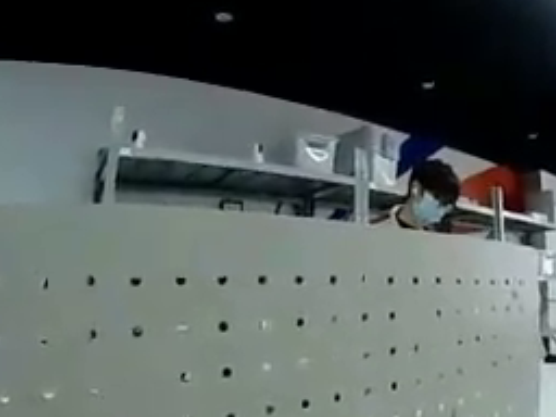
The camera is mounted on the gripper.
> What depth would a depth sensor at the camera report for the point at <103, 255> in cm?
~22.9 cm
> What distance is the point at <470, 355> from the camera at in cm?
~35.1 cm
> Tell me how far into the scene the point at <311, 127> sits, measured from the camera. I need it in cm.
~346.1 cm
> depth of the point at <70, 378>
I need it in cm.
~20.7 cm
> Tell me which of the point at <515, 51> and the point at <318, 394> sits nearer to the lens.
the point at <318, 394>
